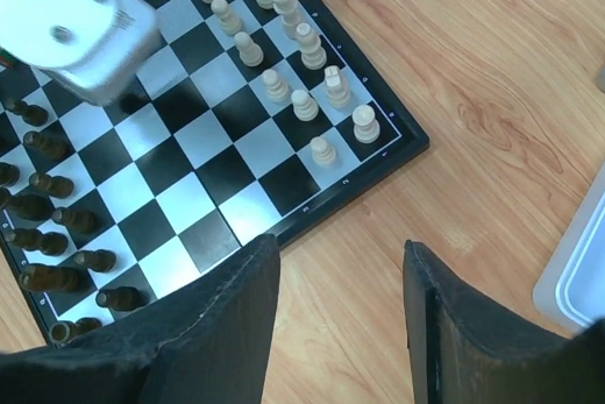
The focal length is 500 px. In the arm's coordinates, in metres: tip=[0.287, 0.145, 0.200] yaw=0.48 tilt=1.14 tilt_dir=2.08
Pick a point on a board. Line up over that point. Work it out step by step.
Board: at (194, 172)
Spot straight below the gripper: (370, 287)
Gap right in the image ≈ -0.119 m
Gap up in the image ≈ 0.077 m
Image right, in the arm's axes = (cos(yaw), sin(yaw)) = (cos(0.48), sin(0.48)) = (0.887, 0.462)
Image up, in the arm's axes = (-sin(yaw), cos(yaw)) = (-0.462, 0.887)
Move = gap right × image right + gap up × image up = -0.119 × (0.887, 0.462) + 0.077 × (-0.462, 0.887) = (-0.141, 0.013) m
Target = tip + move = (0.287, 0.145) + (-0.141, 0.013) = (0.146, 0.158) m
Distance to move = √((-0.141)² + 0.013²) = 0.142 m
Already lined up (within 0.02 m)? 0.142 ≥ 0.02, so no
